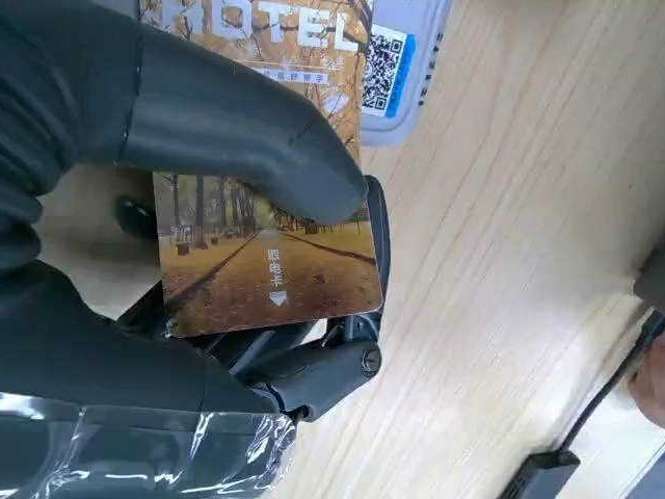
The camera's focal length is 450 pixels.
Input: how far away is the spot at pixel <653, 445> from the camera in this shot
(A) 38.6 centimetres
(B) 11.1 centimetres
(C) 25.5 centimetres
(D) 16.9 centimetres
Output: A
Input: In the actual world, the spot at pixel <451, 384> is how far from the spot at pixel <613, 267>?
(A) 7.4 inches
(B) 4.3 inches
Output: B
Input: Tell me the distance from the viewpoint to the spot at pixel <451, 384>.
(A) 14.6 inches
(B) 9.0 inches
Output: B
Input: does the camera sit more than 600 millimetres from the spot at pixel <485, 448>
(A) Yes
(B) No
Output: B
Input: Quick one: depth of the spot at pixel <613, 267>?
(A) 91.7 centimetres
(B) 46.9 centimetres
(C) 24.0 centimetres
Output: C
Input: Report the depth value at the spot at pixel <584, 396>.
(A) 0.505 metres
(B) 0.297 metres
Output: B
